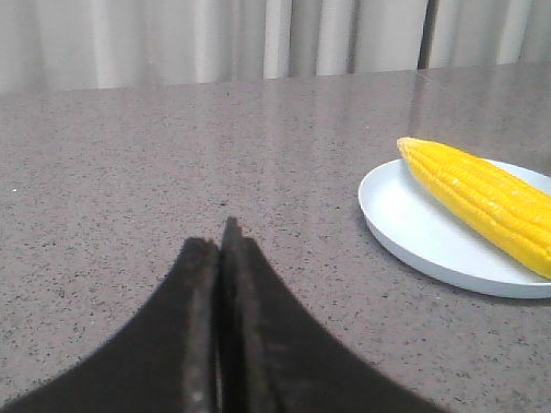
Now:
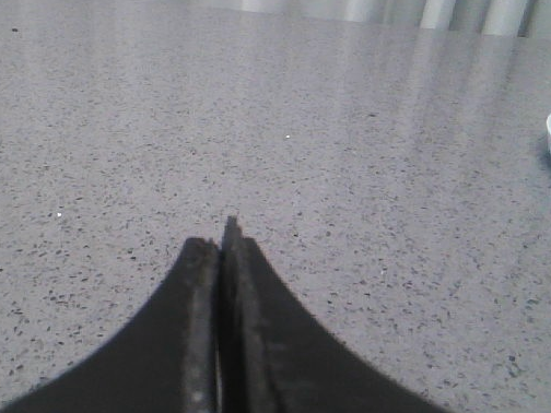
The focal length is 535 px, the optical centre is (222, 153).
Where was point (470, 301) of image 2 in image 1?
hidden
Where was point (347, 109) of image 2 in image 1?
[201, 202]
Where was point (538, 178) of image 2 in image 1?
[357, 246]
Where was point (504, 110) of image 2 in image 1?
[332, 171]
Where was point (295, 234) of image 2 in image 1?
hidden
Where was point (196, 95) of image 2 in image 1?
[60, 217]
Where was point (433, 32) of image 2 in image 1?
[275, 81]
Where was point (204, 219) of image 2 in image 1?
hidden
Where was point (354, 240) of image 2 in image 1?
hidden
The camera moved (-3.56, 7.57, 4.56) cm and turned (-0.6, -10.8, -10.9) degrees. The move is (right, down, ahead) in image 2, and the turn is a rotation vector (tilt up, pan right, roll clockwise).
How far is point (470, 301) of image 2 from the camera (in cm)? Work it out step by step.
In image 1: hidden, so can't triangulate
Estimated depth ≈ 22.7 cm
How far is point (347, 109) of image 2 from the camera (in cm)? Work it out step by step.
In image 1: (201, 202)
Lens distortion: small
Corrected for the turn = (201, 202) rotated by (0.6, 10.8, 10.9) degrees = (293, 202)
Shift in y = 202 - 109 = 93 px
Pixels from centre = 202 - 153 = 49 px
Depth = (focal length * move down - pixels from centre * move ahead) / shift = (535 * 7.57 - 49 * 4.56) / 93 = (4049.95 - 223.44) / 93 = 3826.51 / 93 = 41.1 cm
